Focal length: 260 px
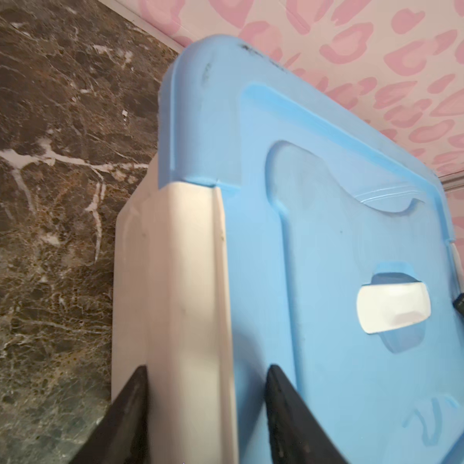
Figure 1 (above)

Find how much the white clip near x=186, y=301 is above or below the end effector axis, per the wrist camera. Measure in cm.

up by 3.6

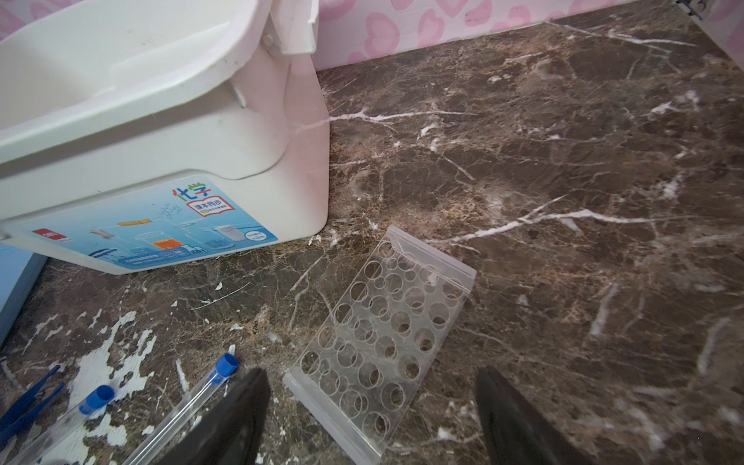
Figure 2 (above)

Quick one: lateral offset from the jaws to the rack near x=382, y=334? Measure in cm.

right by 1.3

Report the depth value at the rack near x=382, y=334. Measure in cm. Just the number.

20.5

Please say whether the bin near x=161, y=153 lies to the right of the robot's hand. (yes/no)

no

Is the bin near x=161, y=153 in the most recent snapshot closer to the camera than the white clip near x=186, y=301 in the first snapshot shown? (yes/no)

no

